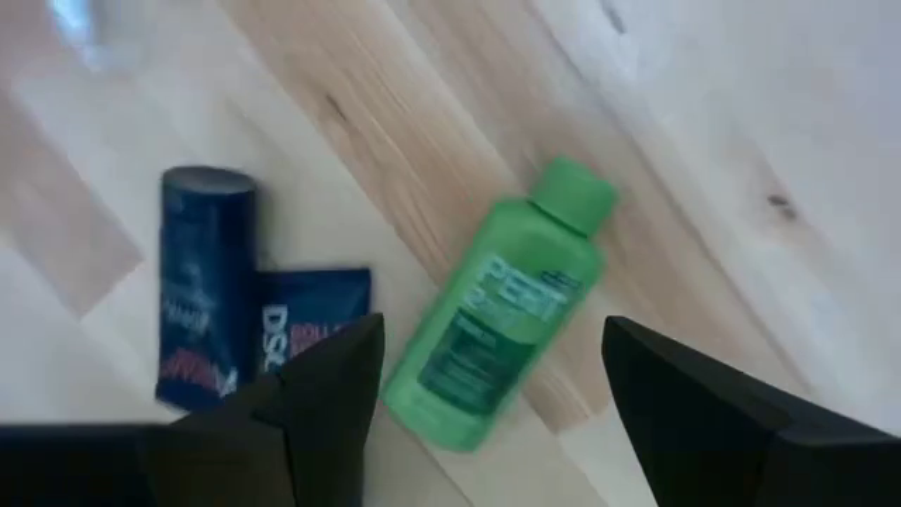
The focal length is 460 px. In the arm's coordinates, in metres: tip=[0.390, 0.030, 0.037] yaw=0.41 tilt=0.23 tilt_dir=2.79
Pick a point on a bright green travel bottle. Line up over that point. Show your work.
Bright green travel bottle: pixel (530, 269)
Going straight down, the gripper lands at: (503, 300)
Gap right in the image: about 0.007 m
Gap up in the image: about 0.009 m
Image right, in the arm's axes = (cos(yaw), sin(yaw)) = (cos(0.41), sin(0.41)) = (0.917, 0.399)
Image up, in the arm's axes = (-sin(yaw), cos(yaw)) = (-0.399, 0.917)
Move = gap right * image right + gap up * image up = 0.007 * (0.917, 0.399) + 0.009 * (-0.399, 0.917) = (0.003, 0.011) m
Target = tip + move = (0.390, 0.030) + (0.003, 0.011) = (0.393, 0.041) m
Distance to move = sqrt(0.003^2 + 0.011^2) = 0.011 m
Already lined up (within 0.02 m)? 0.011 < 0.02, so yes
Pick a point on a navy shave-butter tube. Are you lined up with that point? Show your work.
Navy shave-butter tube: pixel (207, 231)
Going straight down, the gripper lands at: (503, 300)
Gap right in the image: about -0.095 m
Gap up in the image: about 0.019 m
Image right, in the arm's axes = (cos(yaw), sin(yaw)) = (cos(0.41), sin(0.41)) = (0.917, 0.399)
Image up, in the arm's axes = (-sin(yaw), cos(yaw)) = (-0.399, 0.917)
Move = gap right * image right + gap up * image up = -0.095 * (0.917, 0.399) + 0.019 * (-0.399, 0.917) = (-0.095, -0.020) m
Target = tip + move = (0.390, 0.030) + (-0.095, -0.020) = (0.295, 0.010) m
Distance to move = sqrt((-0.095)^2 + (-0.020)^2) = 0.097 m
Lined up (within 0.02 m)? 0.097 >= 0.02, so no
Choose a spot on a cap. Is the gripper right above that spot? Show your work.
Cap: pixel (573, 196)
Going straight down, the gripper lands at: (503, 300)
Gap right in the image: about 0.019 m
Gap up in the image: about 0.030 m
Image right, in the arm's axes = (cos(yaw), sin(yaw)) = (cos(0.41), sin(0.41)) = (0.917, 0.399)
Image up, in the arm's axes = (-sin(yaw), cos(yaw)) = (-0.399, 0.917)
Move = gap right * image right + gap up * image up = 0.019 * (0.917, 0.399) + 0.030 * (-0.399, 0.917) = (0.005, 0.035) m
Target = tip + move = (0.390, 0.030) + (0.005, 0.035) = (0.395, 0.065) m
Distance to move = sqrt(0.005^2 + 0.035^2) = 0.035 m
Lined up (within 0.02 m)? 0.035 >= 0.02, so no
